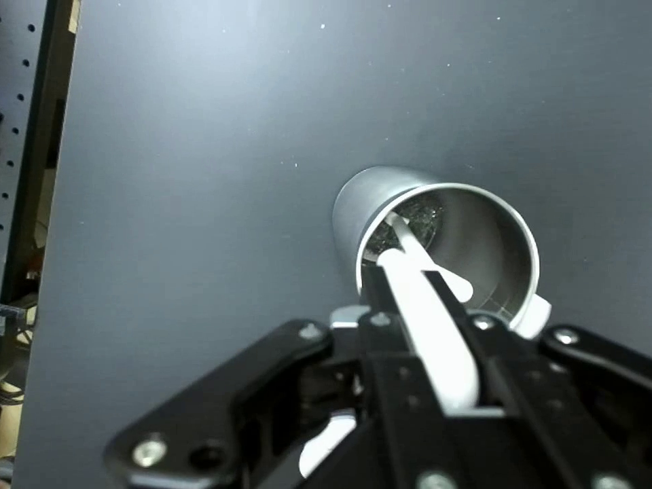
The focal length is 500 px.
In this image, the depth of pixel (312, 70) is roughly 17.3 inches.
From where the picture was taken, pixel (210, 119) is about 17.5 inches away.
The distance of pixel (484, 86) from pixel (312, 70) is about 6.0 inches.
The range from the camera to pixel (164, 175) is 17.8 inches.
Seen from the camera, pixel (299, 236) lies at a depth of 18.2 inches.
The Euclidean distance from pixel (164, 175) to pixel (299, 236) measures 5.3 inches.
